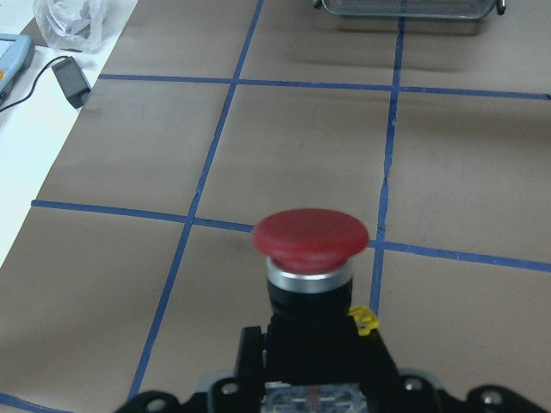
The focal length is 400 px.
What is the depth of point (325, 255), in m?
0.122
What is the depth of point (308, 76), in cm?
59.5
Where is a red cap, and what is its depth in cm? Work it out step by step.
Position in the image: (306, 241)
Edge pixels: (252, 241), (368, 241)
Span in pixels = 368 − 252 = 116 px
Real span ≈ 3.7 cm
Distance = focal length × real span / span in pixels = 400 × 3.7 / 116 = 12.8 cm
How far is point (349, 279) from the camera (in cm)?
13.2
